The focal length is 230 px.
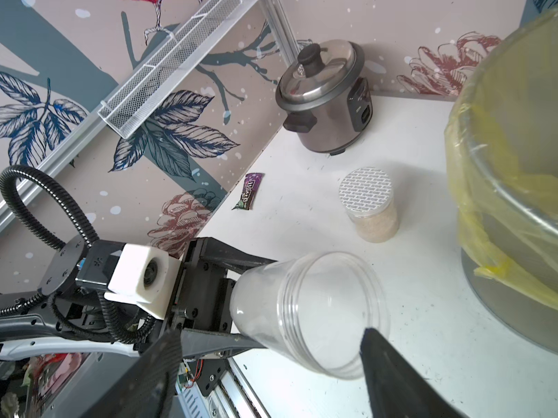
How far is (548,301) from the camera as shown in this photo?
194mm

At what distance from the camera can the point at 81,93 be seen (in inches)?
19.21

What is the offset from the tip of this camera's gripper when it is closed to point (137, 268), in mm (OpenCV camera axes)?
(-91, -12, 58)

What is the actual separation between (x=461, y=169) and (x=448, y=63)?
46.8cm

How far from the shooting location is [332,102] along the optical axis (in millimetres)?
492

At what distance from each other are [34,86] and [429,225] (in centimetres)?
79.5

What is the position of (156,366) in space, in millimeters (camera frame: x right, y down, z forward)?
(-40, 48, 75)

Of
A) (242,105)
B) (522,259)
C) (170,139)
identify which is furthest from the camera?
(242,105)

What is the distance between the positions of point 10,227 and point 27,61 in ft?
1.059

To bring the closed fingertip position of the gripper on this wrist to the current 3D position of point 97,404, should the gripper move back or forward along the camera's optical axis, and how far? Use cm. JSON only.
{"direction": "back", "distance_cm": 3.7}

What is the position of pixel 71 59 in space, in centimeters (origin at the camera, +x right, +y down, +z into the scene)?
(-42.6, -28.5, 46.0)

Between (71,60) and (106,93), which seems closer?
(71,60)

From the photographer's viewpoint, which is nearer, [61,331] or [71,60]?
[61,331]

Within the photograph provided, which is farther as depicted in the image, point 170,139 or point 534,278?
point 170,139

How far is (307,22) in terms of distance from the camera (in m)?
0.675

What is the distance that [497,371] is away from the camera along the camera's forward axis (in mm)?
317

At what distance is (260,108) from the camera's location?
31.44 inches

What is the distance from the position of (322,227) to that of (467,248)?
0.981ft

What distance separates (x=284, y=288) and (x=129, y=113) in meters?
0.538

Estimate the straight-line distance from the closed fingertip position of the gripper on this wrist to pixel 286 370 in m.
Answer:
0.398

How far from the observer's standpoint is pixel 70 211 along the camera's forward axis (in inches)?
7.40

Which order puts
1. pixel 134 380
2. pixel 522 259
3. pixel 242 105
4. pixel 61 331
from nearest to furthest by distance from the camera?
1. pixel 134 380
2. pixel 522 259
3. pixel 61 331
4. pixel 242 105

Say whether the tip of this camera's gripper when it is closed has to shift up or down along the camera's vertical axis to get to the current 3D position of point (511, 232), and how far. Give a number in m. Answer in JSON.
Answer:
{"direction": "up", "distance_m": 0.034}

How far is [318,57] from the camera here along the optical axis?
492 millimetres

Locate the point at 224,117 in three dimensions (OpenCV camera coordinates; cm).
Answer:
(-17.2, -26.5, 72.3)

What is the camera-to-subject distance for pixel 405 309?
1.290 feet

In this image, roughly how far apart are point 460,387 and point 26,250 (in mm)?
856
